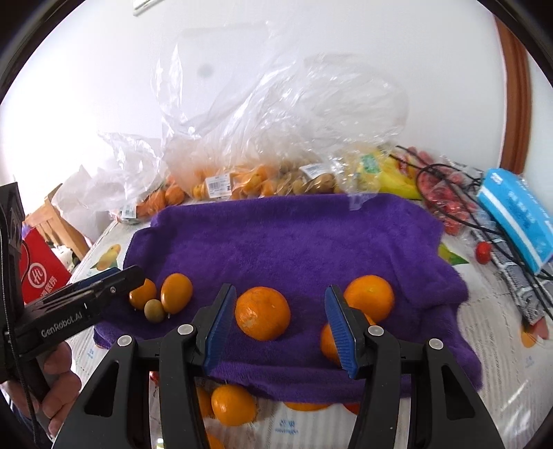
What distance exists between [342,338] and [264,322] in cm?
7.7

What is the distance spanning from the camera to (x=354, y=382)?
10.1 cm

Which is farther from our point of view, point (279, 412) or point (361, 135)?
point (361, 135)

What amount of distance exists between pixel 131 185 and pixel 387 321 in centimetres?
37.7

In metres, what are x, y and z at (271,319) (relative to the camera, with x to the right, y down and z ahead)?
(-0.007, 0.061, 0.145)

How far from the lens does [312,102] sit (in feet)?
0.707

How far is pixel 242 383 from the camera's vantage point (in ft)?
0.386

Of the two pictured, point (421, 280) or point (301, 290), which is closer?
point (421, 280)

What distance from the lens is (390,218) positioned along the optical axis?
224mm

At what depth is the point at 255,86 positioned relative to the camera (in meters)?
0.190

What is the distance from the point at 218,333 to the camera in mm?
79

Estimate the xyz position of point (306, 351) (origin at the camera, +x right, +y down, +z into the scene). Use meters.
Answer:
(0.021, 0.092, 0.150)

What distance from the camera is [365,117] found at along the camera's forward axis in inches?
8.05

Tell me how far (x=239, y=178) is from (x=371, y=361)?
30.8 centimetres

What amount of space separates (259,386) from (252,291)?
2.84 inches

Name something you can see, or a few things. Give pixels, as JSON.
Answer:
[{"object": "white wall", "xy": [103, 86]}]

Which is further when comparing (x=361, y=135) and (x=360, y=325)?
(x=361, y=135)

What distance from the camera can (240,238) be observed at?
26.8 centimetres
